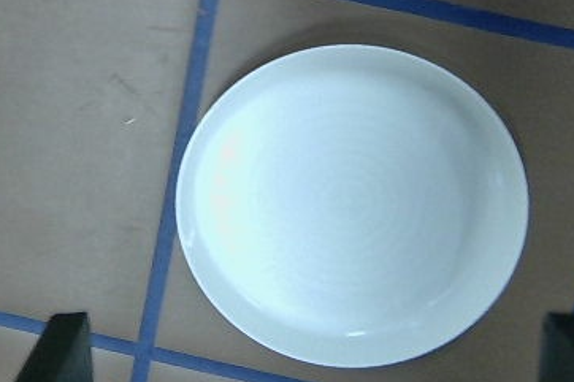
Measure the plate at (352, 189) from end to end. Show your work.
True size ≈ 18.8 cm
Edge pixels: (176, 206), (527, 206)
Apparent size = 527 − 176 = 351 px
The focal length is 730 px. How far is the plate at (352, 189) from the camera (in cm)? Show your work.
Depth = focal length × true size ÷ apparent size = 730 × 18.8 ÷ 351 = 39.1 cm
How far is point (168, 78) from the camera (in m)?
0.402
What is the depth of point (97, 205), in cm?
42.5
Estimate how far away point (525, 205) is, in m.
0.390
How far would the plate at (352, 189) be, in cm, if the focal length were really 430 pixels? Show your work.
Depth = focal length × true size ÷ apparent size = 430 × 18.8 ÷ 351 = 23.0 cm
